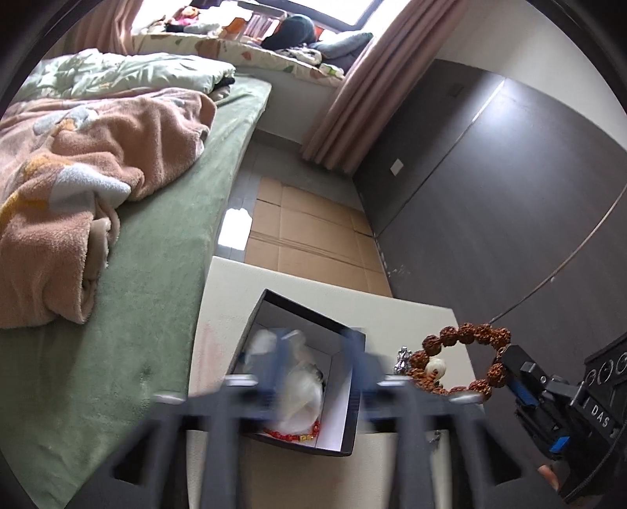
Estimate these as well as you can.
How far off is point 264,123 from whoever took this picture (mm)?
around 1360 mm

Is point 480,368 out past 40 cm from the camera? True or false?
true

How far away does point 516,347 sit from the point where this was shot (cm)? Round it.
around 12 cm

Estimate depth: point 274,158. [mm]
around 1395 mm

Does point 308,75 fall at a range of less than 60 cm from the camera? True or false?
false

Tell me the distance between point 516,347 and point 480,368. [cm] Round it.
around 66 cm

